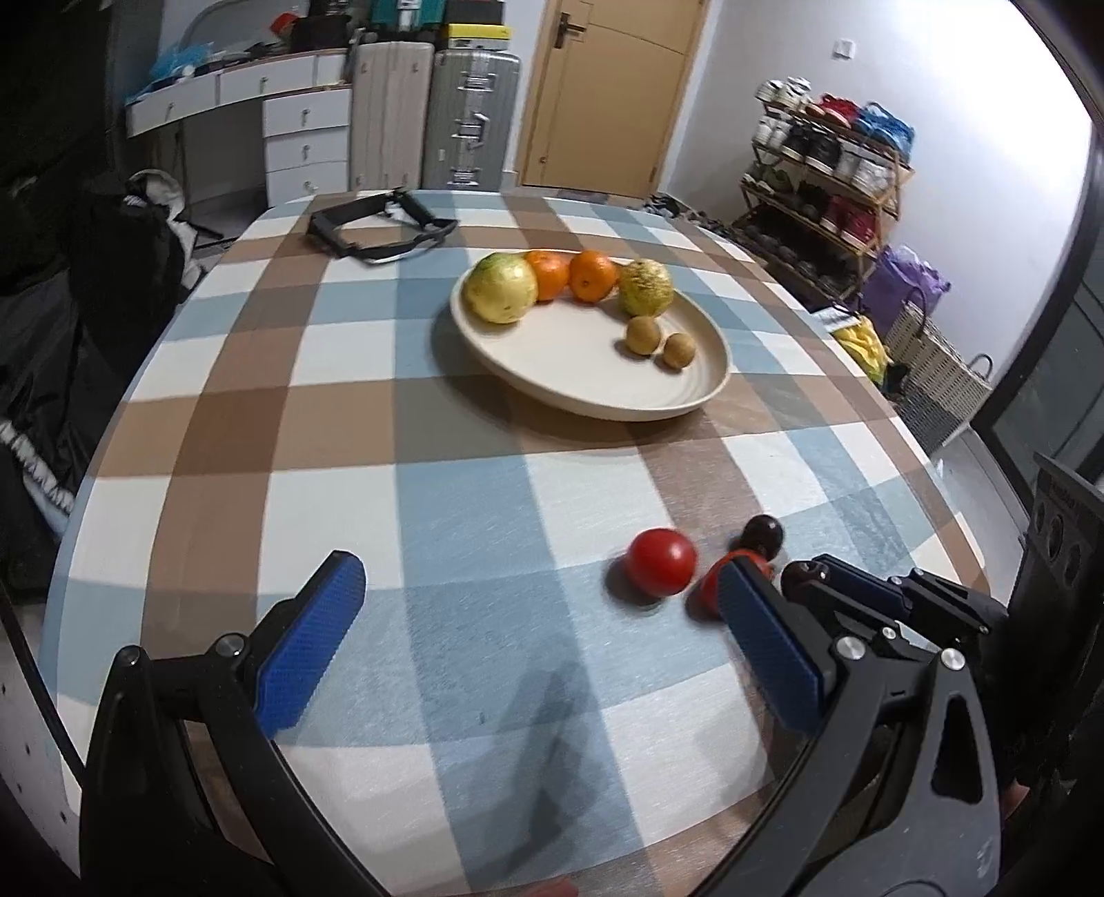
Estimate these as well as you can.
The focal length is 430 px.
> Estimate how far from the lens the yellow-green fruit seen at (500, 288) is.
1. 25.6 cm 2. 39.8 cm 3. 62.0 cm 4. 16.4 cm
1.
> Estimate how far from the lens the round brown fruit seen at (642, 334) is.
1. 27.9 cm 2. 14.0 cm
1.
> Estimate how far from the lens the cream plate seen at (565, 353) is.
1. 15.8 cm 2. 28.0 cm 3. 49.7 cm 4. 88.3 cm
2.
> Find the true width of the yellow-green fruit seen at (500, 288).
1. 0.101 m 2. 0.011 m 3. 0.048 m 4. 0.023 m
3.
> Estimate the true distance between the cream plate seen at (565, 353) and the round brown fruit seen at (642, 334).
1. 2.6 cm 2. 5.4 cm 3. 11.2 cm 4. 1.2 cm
2.
